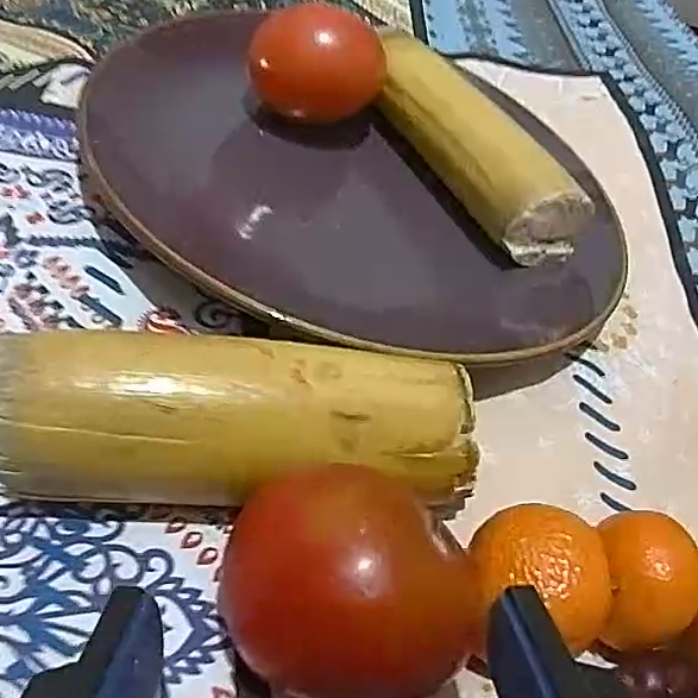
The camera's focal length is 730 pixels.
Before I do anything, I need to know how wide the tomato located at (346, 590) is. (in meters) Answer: Around 0.043 m across.
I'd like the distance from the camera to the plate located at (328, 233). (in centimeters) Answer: Maybe 22.4 cm.
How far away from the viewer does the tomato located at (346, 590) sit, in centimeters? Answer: I'd estimate 12.0 cm.
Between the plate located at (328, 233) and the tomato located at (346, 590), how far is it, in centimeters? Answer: Estimated: 13.5 cm.
